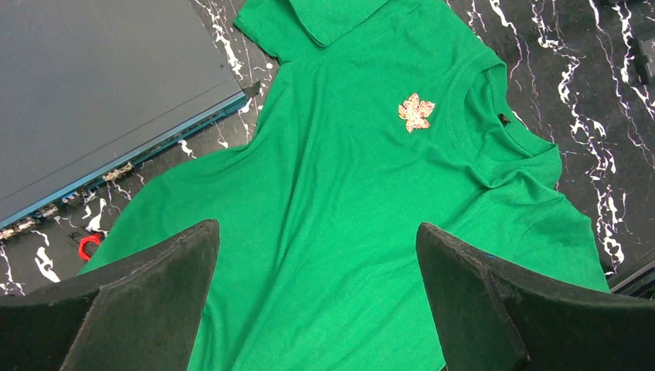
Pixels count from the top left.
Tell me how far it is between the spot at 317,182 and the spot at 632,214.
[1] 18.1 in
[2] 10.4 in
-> [1]
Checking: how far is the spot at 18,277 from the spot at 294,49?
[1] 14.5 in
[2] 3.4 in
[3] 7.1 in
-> [1]
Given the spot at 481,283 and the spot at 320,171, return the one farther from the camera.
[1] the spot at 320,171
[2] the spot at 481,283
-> [1]
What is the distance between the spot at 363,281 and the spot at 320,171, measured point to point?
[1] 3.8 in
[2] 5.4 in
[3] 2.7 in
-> [2]
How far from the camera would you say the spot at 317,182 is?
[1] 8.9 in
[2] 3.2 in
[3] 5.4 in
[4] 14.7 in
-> [4]
